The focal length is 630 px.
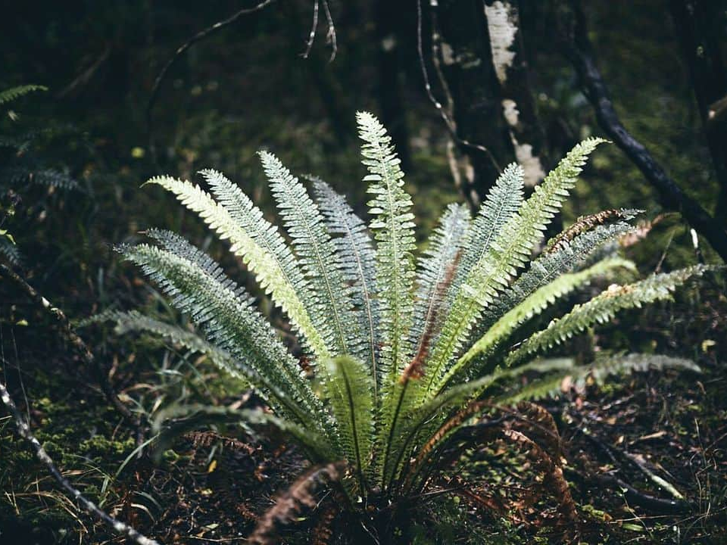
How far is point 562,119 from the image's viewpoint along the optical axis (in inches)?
121

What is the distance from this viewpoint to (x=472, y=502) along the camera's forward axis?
1.71 meters

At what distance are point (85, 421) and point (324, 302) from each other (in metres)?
1.12

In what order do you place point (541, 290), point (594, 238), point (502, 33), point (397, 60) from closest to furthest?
point (541, 290) < point (594, 238) < point (502, 33) < point (397, 60)

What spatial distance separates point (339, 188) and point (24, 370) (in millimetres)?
1844

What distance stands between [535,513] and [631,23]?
166 inches

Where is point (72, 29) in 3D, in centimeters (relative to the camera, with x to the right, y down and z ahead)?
(-186, -156, 409)

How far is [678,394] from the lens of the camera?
2384 mm

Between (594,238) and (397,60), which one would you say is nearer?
(594,238)

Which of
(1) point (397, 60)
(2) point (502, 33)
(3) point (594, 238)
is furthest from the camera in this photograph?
(1) point (397, 60)

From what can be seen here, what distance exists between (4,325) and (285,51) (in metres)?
2.98

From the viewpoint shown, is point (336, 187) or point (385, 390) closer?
point (385, 390)

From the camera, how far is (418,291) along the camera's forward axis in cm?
187

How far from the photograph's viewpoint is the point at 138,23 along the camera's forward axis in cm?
446

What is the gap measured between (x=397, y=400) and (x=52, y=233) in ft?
7.07

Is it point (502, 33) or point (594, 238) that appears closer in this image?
point (594, 238)

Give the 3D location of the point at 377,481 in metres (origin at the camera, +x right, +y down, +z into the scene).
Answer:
(0.04, 0.57, 1.74)

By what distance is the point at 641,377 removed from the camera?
2488 millimetres

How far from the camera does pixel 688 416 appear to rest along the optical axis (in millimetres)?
2304

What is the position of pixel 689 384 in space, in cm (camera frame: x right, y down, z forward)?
(126, 43, 242)

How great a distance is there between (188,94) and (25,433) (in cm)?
305

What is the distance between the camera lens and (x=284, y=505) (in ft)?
4.24

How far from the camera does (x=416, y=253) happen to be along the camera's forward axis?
315 centimetres
